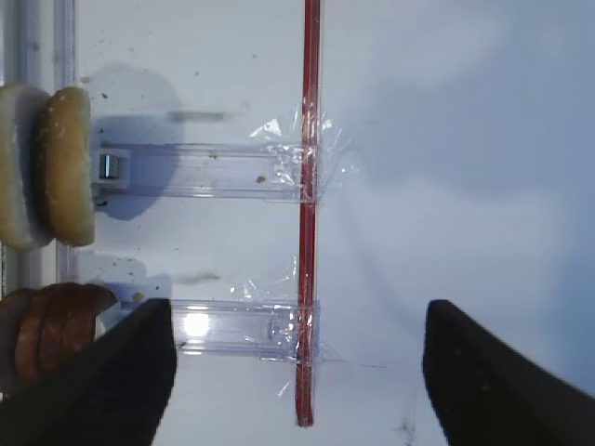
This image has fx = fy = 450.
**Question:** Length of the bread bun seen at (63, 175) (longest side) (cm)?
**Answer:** Lengthwise, the bread bun seen at (63, 175) comes in at around 8.2 centimeters.

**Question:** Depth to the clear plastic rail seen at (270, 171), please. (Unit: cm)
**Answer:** Measured from the camera, the clear plastic rail seen at (270, 171) is 30.5 centimeters away.

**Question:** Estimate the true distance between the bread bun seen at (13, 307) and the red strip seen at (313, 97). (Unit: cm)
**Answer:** Straight-line distance, the bread bun seen at (13, 307) to the red strip seen at (313, 97): 21.7 centimeters.

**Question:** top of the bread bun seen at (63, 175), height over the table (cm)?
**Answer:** The top of the bread bun seen at (63, 175) is 8.4 centimeters above the table.

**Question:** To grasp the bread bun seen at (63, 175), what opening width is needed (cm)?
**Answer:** Measured across, the bread bun seen at (63, 175) comes to 2.6 centimeters.

